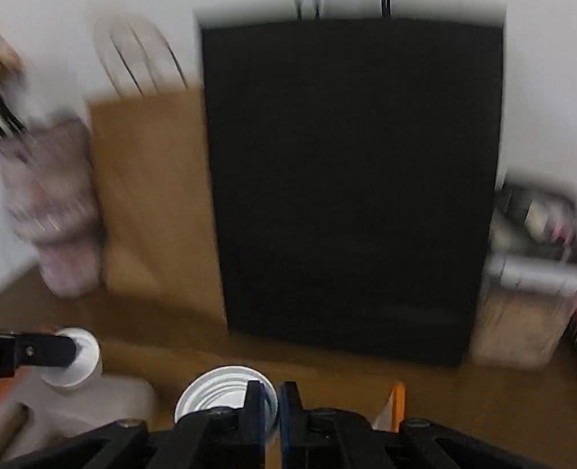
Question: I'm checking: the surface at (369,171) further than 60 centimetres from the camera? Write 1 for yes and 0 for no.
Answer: 0

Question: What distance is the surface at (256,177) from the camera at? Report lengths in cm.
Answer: 37.7 centimetres

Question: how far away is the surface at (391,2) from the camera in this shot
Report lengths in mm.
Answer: 363 millimetres

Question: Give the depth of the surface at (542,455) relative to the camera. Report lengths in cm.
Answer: 28.6 centimetres

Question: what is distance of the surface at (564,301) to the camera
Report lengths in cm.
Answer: 33.2 centimetres

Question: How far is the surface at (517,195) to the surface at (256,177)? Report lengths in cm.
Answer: 23.6 centimetres

